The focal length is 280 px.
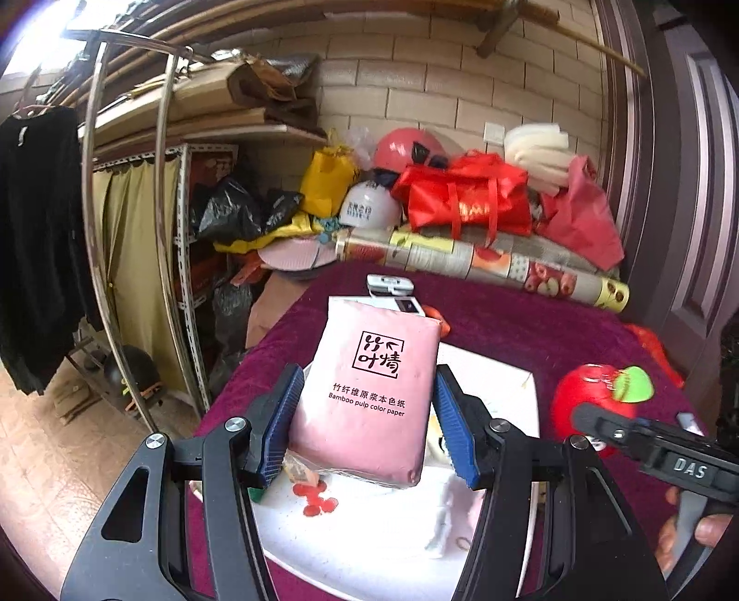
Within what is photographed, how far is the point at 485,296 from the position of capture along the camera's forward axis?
2.044ft

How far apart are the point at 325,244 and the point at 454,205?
15.77 inches

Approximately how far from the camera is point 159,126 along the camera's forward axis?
47.0 centimetres

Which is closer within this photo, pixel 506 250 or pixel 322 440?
pixel 322 440

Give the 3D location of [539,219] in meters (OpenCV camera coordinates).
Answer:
(0.598, -0.288, 0.826)

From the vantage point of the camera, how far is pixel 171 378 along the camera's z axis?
971mm

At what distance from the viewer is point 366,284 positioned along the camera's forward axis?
0.61m

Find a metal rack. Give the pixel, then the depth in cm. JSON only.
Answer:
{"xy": [171, 231], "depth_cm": 76.9}

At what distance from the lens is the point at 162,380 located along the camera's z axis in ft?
3.15

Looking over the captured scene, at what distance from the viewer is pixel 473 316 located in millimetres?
530

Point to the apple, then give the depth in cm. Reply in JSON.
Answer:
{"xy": [587, 398], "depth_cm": 12.9}

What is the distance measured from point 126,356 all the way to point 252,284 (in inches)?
22.26

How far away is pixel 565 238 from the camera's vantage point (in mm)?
715

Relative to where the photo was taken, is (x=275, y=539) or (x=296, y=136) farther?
(x=296, y=136)

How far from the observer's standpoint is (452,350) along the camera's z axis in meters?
0.35

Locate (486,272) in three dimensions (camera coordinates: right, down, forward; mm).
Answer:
(306, -77, 678)

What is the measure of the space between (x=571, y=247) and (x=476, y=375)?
66.9 centimetres

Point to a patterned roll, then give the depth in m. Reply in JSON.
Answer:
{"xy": [485, 264], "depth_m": 0.676}

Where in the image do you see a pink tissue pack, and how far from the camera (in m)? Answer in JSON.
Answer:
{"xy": [370, 393], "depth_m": 0.096}

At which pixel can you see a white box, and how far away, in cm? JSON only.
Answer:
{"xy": [499, 384], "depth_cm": 33.1}

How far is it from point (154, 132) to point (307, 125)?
0.54m

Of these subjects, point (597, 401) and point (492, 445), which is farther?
point (597, 401)
